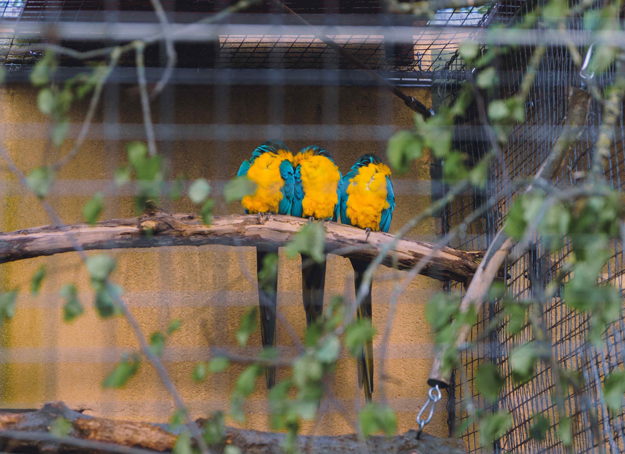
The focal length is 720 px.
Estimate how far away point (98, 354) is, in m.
2.948
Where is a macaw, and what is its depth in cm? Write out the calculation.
Location: (265, 204)
Endpoints: (267, 388), (269, 140)
Size in the image = √((269 - 267)² + (388 - 140)²) = 248 px
Physical size ≈ 92.3 cm
Distance = focal length × physical size / size in the image = 720 × 92.3 / 248 = 268.0 cm
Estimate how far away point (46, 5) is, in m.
2.512
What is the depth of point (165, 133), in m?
3.100
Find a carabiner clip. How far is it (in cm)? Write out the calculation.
Location: (426, 405)
Endpoints: (417, 439), (437, 385)
Size in the image = √((437 - 417)² + (439 - 385)²) = 58 px
Physical size ≈ 13.4 cm
Distance = focal length × physical size / size in the image = 720 × 13.4 / 58 = 166.3 cm
